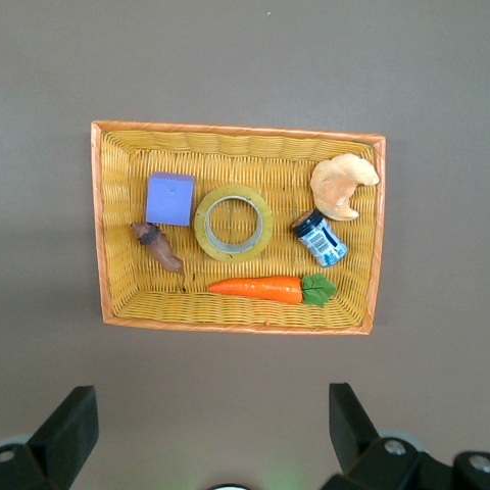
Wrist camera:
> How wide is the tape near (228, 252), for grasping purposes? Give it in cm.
Something like 11.0 cm.
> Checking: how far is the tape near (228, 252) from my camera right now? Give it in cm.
Looks like 56.5 cm.
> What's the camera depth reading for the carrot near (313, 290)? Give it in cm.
The carrot near (313, 290) sits about 57.7 cm away.
